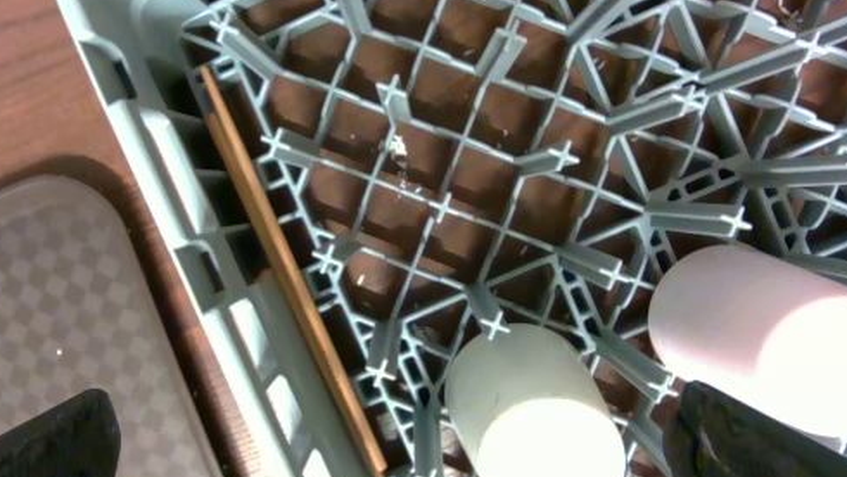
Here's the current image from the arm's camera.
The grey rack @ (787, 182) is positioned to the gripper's right.
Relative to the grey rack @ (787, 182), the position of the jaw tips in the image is lower.
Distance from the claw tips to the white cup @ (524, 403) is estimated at 14.2 centimetres.
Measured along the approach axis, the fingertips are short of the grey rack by 18.6 centimetres.
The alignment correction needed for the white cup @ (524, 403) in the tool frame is 5.5 centimetres to the right and 8.2 centimetres down.
